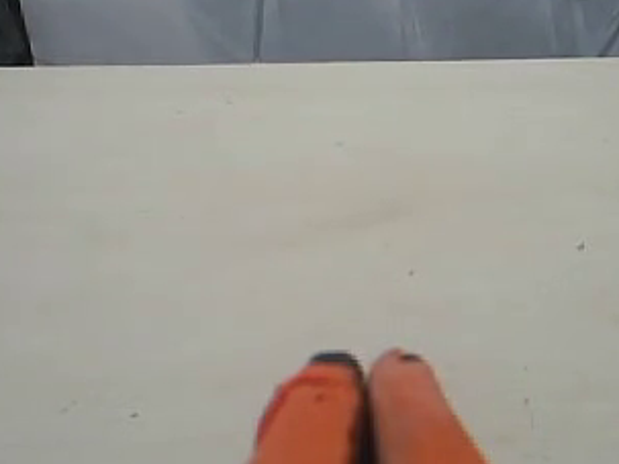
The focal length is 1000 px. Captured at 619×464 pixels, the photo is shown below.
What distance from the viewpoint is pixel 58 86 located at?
2.231 ft

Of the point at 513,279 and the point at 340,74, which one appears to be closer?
the point at 513,279

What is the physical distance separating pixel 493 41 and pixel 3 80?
0.388 m

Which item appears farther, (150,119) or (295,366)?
(150,119)

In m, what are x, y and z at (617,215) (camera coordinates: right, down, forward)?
(0.157, -0.008, 0.506)

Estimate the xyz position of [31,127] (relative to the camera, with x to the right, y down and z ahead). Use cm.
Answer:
(-17.1, -6.5, 62.8)

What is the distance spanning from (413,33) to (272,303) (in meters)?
0.423

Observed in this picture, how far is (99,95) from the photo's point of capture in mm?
664

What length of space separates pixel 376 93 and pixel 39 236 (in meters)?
0.237

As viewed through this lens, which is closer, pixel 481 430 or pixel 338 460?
pixel 338 460

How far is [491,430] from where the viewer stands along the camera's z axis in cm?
38.5

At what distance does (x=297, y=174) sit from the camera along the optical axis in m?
0.560

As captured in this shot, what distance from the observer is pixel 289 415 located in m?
0.100

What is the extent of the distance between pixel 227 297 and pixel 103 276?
0.211 ft

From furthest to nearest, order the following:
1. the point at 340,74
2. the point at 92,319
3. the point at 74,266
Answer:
1. the point at 340,74
2. the point at 74,266
3. the point at 92,319

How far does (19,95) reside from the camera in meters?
0.670

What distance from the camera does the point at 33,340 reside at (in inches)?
17.69

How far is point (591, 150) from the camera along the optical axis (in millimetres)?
566

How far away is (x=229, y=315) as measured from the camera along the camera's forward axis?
1.491 ft

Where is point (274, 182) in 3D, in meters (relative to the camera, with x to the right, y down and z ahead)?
(-0.019, -0.027, 0.555)

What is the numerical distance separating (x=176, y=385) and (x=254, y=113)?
0.830ft

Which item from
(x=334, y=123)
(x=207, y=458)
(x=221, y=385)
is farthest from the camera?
(x=334, y=123)

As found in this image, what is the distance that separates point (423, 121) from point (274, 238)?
0.494 ft
